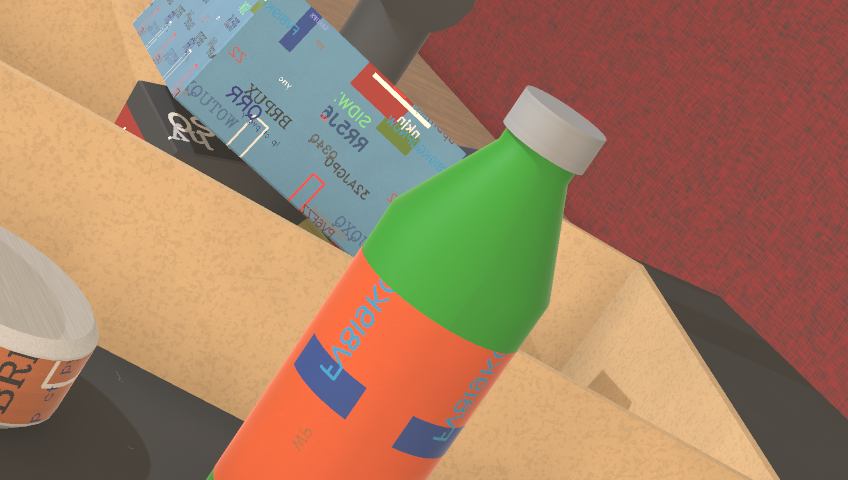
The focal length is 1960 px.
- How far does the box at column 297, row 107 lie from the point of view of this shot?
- Roughly 73.3 cm
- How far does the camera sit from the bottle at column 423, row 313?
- Roughly 59.8 cm
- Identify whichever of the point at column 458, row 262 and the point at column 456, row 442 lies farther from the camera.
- The point at column 456, row 442
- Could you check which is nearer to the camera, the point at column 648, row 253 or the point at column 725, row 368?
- The point at column 725, row 368
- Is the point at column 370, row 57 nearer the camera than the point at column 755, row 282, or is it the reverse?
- The point at column 370, row 57
